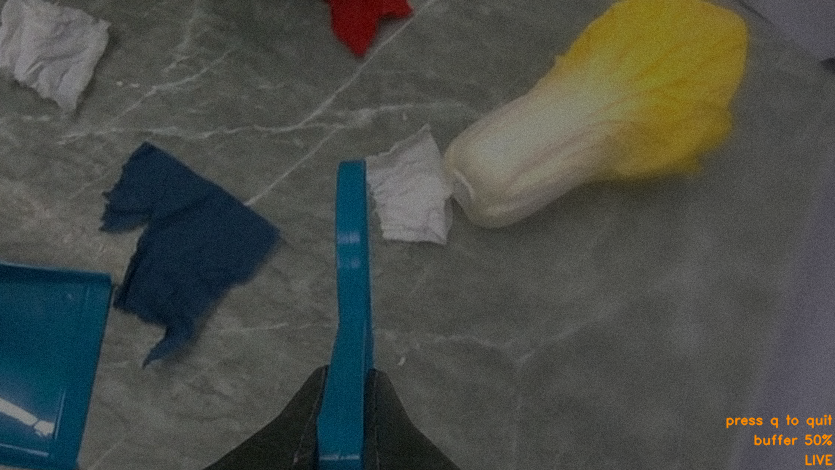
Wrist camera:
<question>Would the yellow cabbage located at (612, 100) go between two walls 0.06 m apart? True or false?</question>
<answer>False</answer>
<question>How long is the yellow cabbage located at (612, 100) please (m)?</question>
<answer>0.199</answer>
